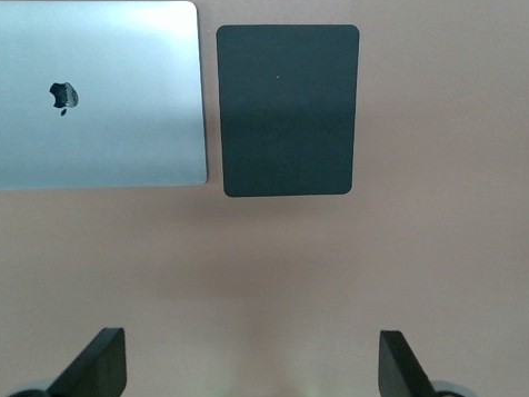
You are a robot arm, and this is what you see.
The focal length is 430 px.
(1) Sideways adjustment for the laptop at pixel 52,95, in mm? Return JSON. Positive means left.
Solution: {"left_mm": 249}
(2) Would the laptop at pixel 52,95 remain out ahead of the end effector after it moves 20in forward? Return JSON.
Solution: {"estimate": false}
